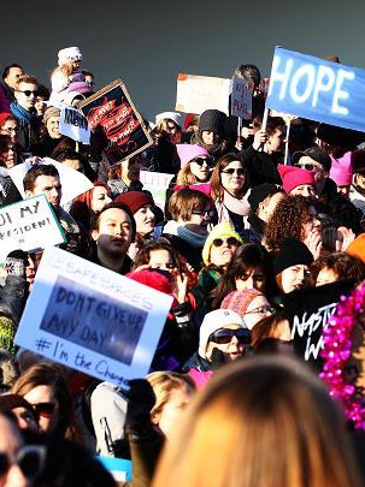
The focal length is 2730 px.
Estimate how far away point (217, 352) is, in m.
11.19
